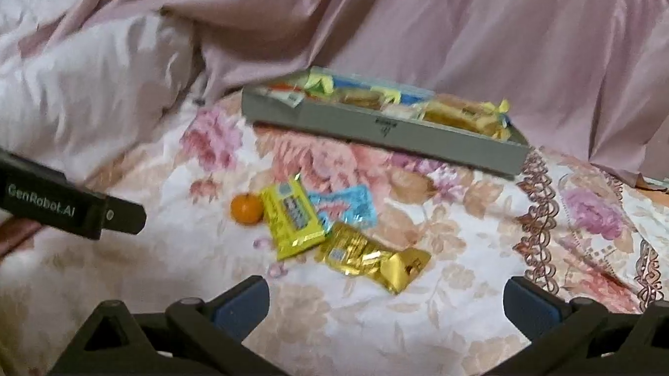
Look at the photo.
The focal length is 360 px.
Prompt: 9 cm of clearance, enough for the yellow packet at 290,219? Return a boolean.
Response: True

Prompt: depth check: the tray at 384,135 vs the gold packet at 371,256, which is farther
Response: tray

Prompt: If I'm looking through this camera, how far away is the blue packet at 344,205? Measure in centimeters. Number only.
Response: 39.9

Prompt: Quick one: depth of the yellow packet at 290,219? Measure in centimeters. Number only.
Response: 36.3

